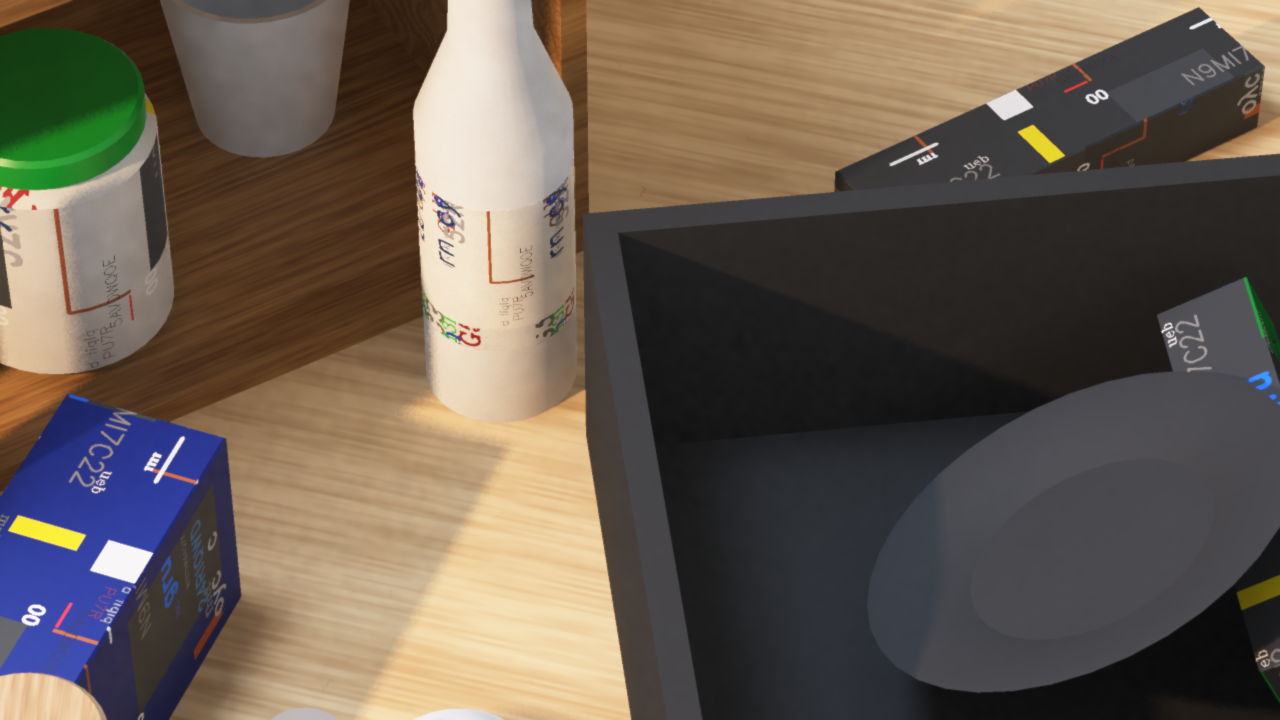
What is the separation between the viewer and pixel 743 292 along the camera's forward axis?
171.2 centimetres

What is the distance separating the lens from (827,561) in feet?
5.655

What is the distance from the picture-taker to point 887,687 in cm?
168.0

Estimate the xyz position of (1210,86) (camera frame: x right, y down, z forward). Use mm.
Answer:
(234, -112, 1862)

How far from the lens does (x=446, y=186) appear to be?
5.562ft

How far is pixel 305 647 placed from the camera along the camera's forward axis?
1698 millimetres

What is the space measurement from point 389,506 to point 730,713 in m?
0.168

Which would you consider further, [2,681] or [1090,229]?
[1090,229]

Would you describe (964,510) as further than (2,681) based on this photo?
Yes

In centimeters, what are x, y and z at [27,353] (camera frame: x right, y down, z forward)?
(-23.9, -0.3, 176.7)

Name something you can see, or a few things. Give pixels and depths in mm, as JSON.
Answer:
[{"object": "plate", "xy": [1080, 532], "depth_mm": 1640}]

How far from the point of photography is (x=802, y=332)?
5.679 feet

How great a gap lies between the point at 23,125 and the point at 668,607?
0.339 meters

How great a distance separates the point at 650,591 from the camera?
1.557 m

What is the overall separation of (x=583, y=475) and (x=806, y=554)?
0.096 meters

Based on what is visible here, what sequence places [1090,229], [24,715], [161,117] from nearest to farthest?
[24,715], [1090,229], [161,117]

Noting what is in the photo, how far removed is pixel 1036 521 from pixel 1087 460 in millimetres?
32

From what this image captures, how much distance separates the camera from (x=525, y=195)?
5.559 feet
